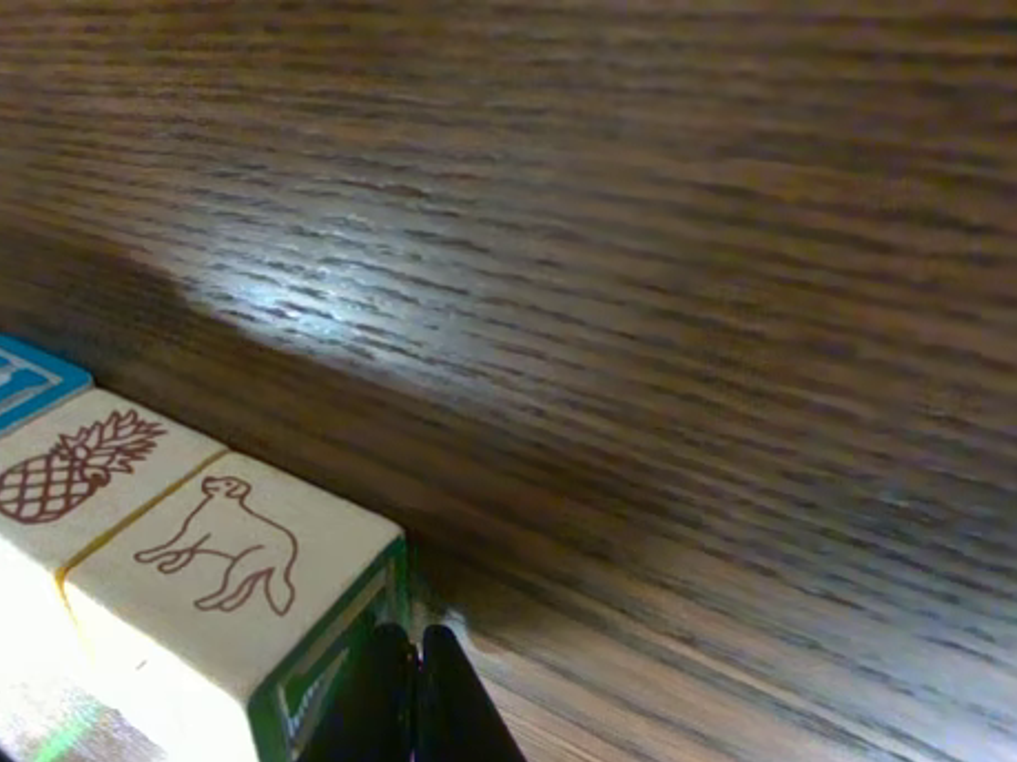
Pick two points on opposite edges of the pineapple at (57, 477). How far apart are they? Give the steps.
Actual span ≈ 2.4 cm
Edge pixels: (0, 513), (151, 420)
Apparent span = √((151 - 0)² + (513 - 420)²) = 177 px
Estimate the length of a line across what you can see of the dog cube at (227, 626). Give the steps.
Actual span ≈ 4.0 cm
Edge pixels: (126, 716), (360, 509)
Apparent span = √((360 - 126)² + (716 - 509)²) = 312 px
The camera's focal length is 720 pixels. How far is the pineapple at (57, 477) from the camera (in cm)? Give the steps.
Depth = focal length × actual span / apparent span = 720 × 2.4 / 177 = 9.8 cm
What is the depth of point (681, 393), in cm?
6.1
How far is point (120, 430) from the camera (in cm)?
10.7
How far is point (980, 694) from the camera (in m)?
0.06
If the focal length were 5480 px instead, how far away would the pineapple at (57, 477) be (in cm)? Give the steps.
Depth = focal length × actual span / apparent span = 5480 × 2.4 / 177 = 74.3 cm
